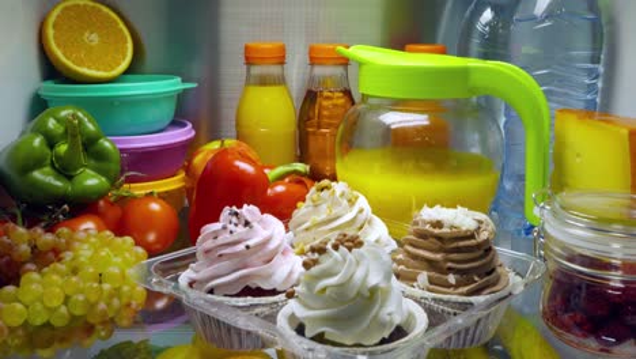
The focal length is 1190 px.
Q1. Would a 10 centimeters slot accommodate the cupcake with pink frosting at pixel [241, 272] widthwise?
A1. yep

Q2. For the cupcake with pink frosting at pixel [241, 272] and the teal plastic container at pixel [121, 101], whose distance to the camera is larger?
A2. The farther one is the teal plastic container.

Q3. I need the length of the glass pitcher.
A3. Best guess, 18.0 centimeters.

